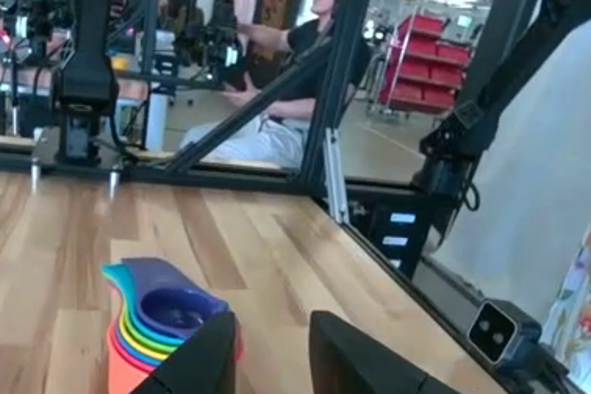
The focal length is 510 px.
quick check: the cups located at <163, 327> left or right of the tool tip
left
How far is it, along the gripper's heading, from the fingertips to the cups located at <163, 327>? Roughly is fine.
17 centimetres
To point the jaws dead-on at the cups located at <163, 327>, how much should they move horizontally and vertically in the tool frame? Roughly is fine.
left: 5 centimetres and down: 9 centimetres
